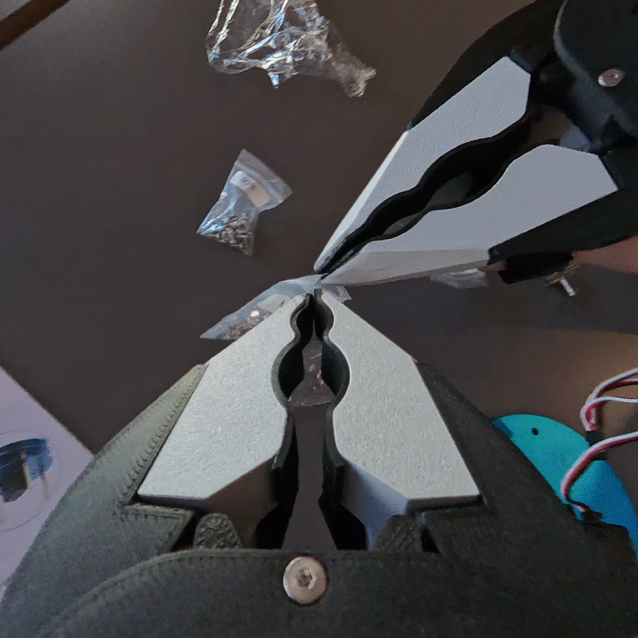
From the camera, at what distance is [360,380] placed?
0.09 m

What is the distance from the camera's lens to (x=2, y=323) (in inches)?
7.90

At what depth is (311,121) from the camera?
0.925ft

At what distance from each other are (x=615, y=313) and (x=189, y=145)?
12.84 inches

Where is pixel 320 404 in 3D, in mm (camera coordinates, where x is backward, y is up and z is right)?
(-208, -50, 1)

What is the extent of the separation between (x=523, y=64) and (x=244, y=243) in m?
0.16

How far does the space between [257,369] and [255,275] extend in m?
0.15

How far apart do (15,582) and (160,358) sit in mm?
161

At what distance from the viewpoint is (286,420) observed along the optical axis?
0.08m

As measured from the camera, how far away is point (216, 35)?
0.29 m

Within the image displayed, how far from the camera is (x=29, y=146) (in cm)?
24.2

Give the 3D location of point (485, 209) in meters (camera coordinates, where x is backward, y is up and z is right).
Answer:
(-0.126, 0.037, 0.058)

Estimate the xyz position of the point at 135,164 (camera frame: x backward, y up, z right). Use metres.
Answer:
(-0.248, 0.105, -0.126)

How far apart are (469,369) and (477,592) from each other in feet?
0.64

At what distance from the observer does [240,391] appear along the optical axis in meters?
0.09

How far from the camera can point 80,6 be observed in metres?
0.29

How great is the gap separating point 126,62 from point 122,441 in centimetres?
31.7

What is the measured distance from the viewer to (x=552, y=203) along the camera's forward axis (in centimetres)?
12.0
